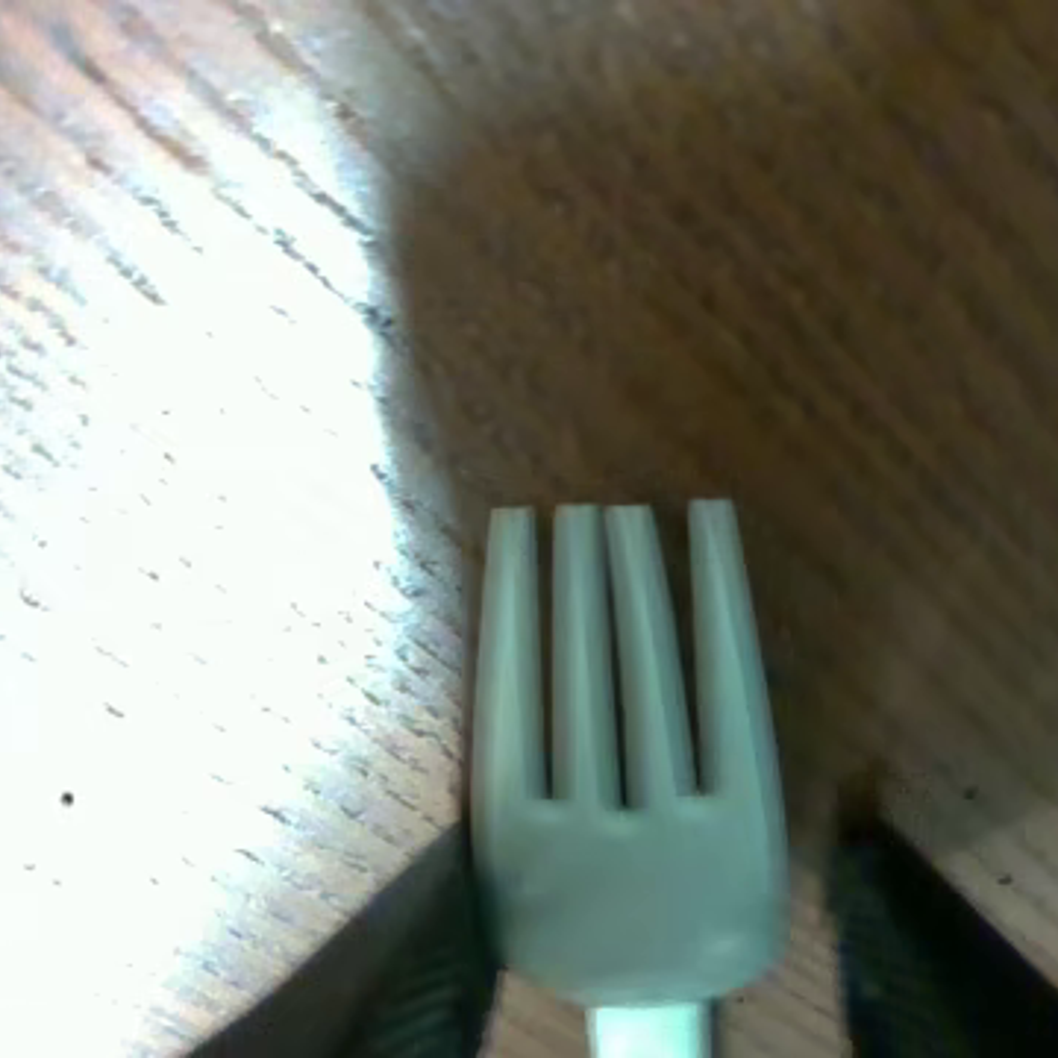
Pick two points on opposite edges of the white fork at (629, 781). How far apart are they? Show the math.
Actual size ≈ 2.6 cm
Endpoints: (472, 788), (778, 775)
Apparent size = √((778 − 472)² + (788 − 775)²) = 306 px
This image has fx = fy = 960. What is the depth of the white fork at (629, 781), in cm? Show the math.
Distance from the camera = focal length × actual size / apparent size = 960 × 2.6 / 306 = 8.2 cm
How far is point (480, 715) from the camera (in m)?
0.082
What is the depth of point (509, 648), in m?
0.079
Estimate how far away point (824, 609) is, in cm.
8.1
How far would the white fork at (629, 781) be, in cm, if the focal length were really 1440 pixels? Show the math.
Distance from the camera = focal length × actual size / apparent size = 1440 × 2.6 / 306 = 12.2 cm
